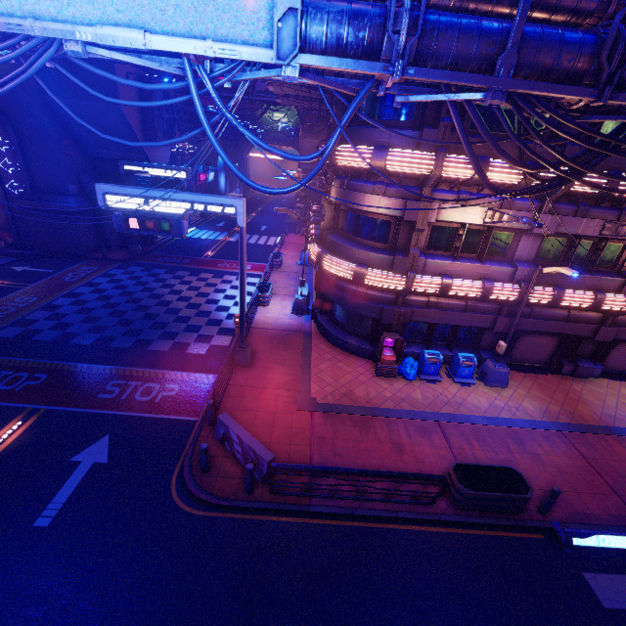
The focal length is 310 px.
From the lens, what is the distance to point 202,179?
57.4 metres

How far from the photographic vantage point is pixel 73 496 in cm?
868

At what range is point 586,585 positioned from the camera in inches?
313

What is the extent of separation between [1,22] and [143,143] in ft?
11.4

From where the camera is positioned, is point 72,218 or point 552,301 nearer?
point 552,301

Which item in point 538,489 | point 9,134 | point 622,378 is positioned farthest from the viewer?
point 9,134

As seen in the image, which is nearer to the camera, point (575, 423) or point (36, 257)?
point (575, 423)

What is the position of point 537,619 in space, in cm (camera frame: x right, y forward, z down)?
(519, 723, 708)

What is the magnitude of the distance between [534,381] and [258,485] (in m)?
14.1

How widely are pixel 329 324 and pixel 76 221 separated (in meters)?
21.7

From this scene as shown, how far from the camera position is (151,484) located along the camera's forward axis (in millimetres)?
9188

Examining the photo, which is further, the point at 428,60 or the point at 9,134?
the point at 9,134

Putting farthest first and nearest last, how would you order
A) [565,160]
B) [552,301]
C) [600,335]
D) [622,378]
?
[622,378]
[600,335]
[552,301]
[565,160]

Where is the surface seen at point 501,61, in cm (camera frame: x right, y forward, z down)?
(436, 724, -583)

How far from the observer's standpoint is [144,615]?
664 cm

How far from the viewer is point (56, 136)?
22.0m

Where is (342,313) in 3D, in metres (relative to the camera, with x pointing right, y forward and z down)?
(1.59, 16.70, 0.03)

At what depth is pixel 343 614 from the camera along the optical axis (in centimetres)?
697

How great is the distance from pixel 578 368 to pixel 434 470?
1125 cm

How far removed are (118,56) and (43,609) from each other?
41.6 ft

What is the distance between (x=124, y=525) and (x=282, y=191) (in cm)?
1010

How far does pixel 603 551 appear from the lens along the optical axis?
874cm

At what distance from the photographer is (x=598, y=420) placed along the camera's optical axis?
13383 millimetres
